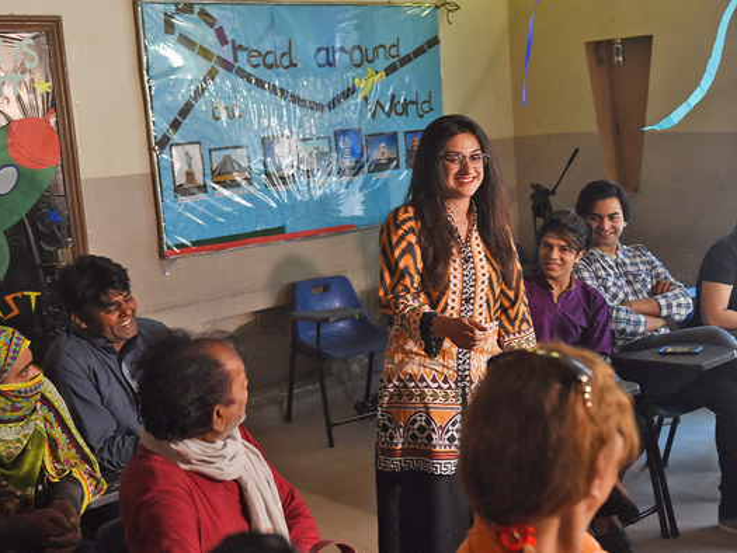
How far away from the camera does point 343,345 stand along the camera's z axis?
15.3ft

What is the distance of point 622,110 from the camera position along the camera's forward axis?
17.5ft

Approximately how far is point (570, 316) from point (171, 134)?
2.18 meters

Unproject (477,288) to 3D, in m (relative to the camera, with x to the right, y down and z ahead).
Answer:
(0.31, 0.03, 2.50)

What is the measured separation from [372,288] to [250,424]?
3.59 feet

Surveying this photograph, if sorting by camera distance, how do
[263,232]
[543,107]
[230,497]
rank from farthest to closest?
[543,107] → [263,232] → [230,497]

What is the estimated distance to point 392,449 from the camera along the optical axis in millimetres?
2507

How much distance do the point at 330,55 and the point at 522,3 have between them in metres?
1.44

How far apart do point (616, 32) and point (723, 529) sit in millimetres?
2987

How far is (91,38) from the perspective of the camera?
4.11m

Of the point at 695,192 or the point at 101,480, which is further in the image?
the point at 695,192

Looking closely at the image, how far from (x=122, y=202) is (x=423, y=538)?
2.45 metres

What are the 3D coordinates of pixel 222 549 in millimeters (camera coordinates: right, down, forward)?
(-154, 288, 946)

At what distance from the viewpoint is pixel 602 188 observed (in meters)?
3.88

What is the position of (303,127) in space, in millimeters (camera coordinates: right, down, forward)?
(-348, -807, 4824)

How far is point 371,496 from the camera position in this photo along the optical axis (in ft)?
12.6

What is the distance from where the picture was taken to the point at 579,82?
17.4 ft

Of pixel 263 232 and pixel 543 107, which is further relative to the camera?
pixel 543 107

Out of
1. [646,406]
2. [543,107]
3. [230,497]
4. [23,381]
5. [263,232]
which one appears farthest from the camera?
[543,107]

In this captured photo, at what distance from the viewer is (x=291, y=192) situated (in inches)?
189

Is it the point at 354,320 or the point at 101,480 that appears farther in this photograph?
the point at 354,320

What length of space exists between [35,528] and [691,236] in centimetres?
396

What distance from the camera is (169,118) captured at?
435cm
